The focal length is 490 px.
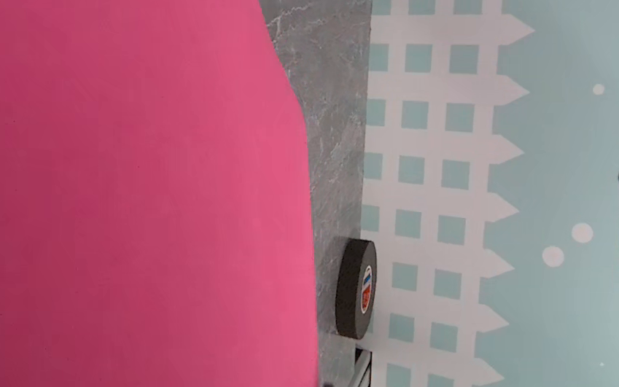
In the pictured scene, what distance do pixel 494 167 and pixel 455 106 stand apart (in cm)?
7.7

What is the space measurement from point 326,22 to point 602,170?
1.099 feet

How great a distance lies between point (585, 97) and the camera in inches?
19.38

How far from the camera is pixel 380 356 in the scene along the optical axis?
24.16 inches

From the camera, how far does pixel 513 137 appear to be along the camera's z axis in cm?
52.2

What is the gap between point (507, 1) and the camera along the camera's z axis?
1.654ft

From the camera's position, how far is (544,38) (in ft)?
1.63

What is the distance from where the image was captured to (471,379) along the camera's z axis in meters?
0.58

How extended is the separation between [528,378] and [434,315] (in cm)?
11.5

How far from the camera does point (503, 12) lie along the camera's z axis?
1.664 feet

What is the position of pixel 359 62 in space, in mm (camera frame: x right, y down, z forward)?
(47, -118, 455)

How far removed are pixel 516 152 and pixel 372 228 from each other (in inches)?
7.16

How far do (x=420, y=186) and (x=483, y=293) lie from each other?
5.16 inches

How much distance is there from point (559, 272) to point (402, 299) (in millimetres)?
173

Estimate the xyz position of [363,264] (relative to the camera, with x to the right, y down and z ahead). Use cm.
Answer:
(5.1, 6.1, 46.2)

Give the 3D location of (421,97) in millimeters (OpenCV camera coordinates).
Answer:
(129, -104, 550)

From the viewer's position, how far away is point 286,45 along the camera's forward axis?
0.952 feet

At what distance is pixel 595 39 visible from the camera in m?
0.48
